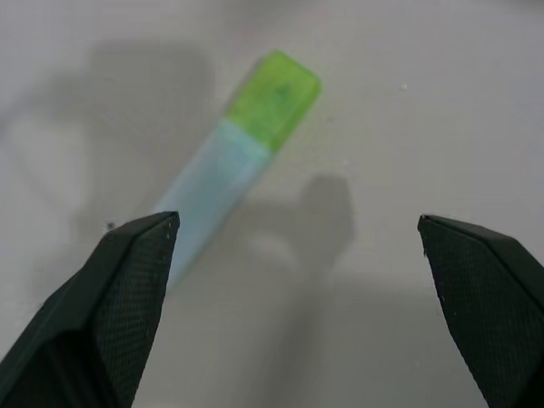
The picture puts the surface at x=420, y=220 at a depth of 4.1 inches.
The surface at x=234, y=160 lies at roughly 5.7 inches from the camera.
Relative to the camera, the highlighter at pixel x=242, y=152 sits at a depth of 5.7 inches.
